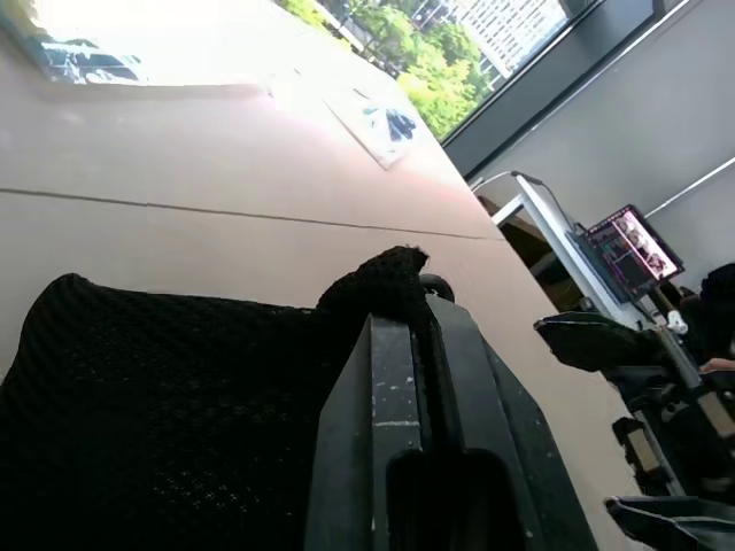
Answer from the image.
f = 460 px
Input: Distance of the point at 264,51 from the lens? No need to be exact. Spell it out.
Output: forty-seven centimetres
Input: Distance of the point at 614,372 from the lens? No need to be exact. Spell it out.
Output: twenty-two centimetres
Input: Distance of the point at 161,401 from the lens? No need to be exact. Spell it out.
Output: twelve centimetres
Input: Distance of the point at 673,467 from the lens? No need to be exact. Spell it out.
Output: nineteen centimetres
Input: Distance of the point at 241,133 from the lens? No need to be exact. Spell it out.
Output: thirty-four centimetres
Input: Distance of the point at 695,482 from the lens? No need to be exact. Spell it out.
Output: nineteen centimetres
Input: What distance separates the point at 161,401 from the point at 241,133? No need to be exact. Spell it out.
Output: twenty-seven centimetres
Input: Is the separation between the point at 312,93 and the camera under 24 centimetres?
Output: nope
